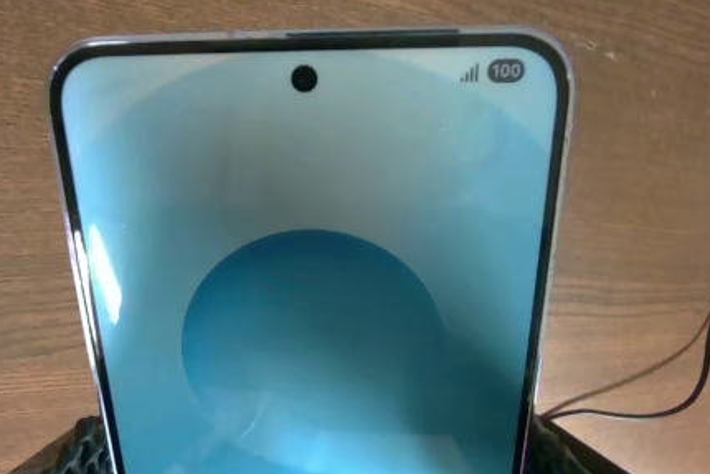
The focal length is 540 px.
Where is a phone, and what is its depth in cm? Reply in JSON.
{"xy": [311, 172], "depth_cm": 7.6}
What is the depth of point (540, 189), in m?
0.076
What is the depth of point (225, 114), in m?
0.074
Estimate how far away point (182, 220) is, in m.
0.078
